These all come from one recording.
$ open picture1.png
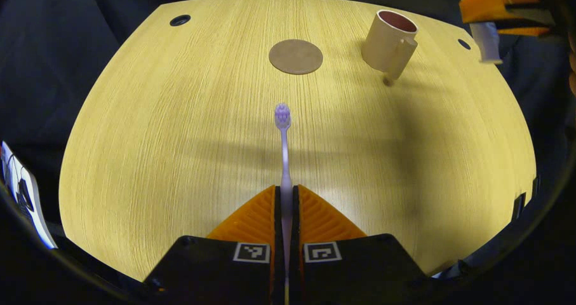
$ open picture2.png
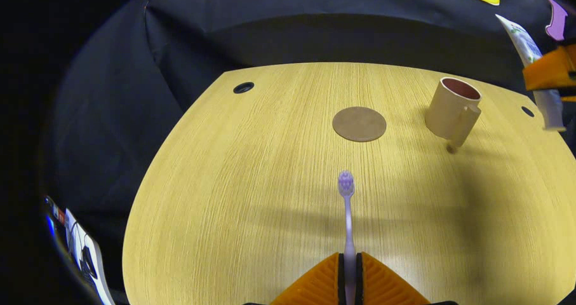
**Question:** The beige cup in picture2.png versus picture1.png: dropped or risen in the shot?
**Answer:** dropped

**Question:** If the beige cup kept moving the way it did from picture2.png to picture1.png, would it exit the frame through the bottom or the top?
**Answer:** the top

